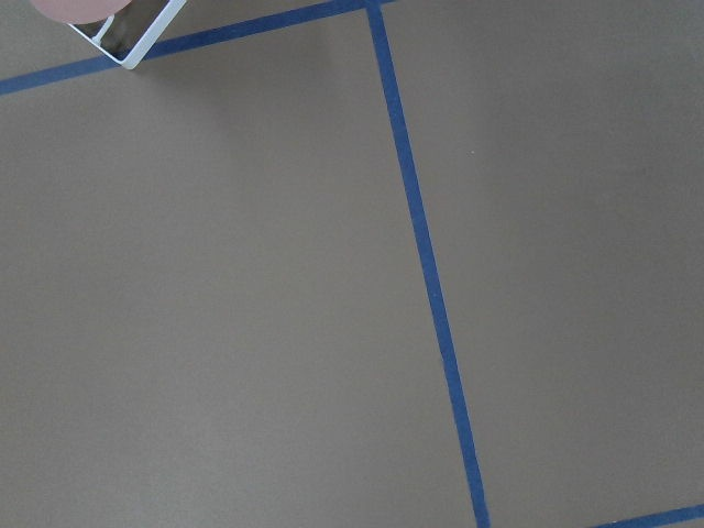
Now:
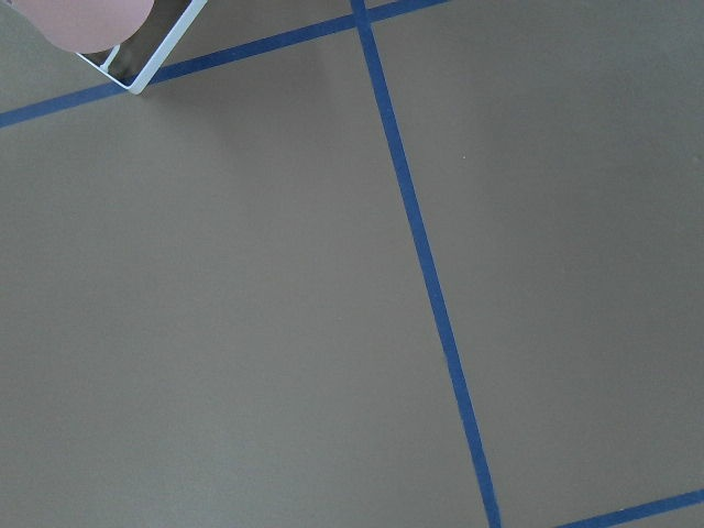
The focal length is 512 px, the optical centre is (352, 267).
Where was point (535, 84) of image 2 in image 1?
[551, 77]
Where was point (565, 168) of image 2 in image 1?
[578, 168]
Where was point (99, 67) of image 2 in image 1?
[91, 39]
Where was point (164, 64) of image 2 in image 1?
[160, 38]
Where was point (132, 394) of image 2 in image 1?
[117, 383]
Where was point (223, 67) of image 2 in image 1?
[223, 45]
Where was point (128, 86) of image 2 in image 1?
[121, 60]
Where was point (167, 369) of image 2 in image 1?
[154, 358]
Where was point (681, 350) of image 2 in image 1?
[686, 362]
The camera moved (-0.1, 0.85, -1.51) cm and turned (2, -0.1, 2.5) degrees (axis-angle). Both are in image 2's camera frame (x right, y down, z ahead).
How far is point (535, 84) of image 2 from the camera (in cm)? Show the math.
Match in image 1: (551, 77)
Lens distortion: small
Corrected for the turn = (551, 77) rotated by (-2, 0.1, -2.5) degrees = (542, 89)
Disparity in x = 542 - 535 = 7 px, too small to triangulate
Estimated depth ≈ 36.4 cm
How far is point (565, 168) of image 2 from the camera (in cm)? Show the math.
Match in image 1: (578, 168)
Lens distortion: small
Corrected for the turn = (578, 168) rotated by (-2, 0.1, -2.5) degrees = (573, 177)
Disparity in y = 177 - 168 = 9 px, too small to triangulate
Estimated depth ≈ 36.6 cm
